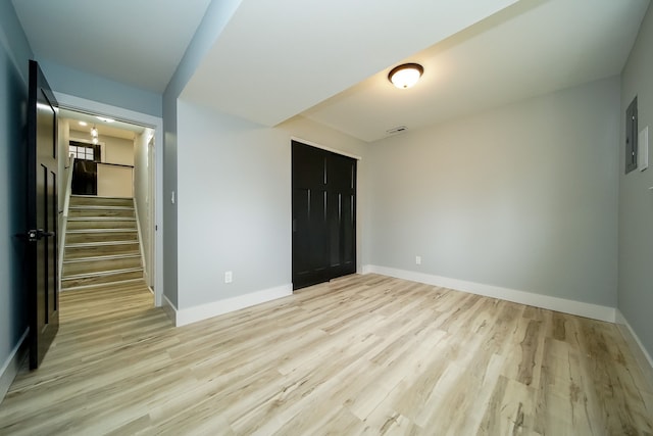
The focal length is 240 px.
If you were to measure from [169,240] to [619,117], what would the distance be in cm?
474

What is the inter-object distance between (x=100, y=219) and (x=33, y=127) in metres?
3.97

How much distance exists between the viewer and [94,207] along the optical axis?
4.86 metres

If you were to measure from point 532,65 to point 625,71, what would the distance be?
840 mm

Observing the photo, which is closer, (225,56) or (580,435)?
(580,435)

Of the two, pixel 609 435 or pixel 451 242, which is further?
pixel 451 242

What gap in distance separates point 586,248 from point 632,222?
0.64m

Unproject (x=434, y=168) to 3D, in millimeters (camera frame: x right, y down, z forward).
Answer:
(1648, -750, 3619)

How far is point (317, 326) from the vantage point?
2279mm

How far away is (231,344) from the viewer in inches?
77.4

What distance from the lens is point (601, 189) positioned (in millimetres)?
2420

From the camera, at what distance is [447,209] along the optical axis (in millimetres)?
3488

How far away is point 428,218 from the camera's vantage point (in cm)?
369

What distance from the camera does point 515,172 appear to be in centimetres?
291

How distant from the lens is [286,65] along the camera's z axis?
177cm

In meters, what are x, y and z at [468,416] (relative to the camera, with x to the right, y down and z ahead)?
(0.76, 1.05, 1.25)

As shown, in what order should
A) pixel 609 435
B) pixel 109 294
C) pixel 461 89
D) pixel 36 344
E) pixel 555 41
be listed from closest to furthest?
pixel 609 435 < pixel 36 344 < pixel 555 41 < pixel 461 89 < pixel 109 294

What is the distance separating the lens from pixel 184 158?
7.69 feet

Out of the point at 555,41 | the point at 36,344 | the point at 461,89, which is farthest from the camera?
the point at 461,89

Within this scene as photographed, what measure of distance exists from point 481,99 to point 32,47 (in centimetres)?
437

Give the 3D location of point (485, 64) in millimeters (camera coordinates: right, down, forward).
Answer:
(1451, -1400, 2162)

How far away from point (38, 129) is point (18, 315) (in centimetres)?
133

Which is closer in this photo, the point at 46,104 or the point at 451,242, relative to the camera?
the point at 46,104
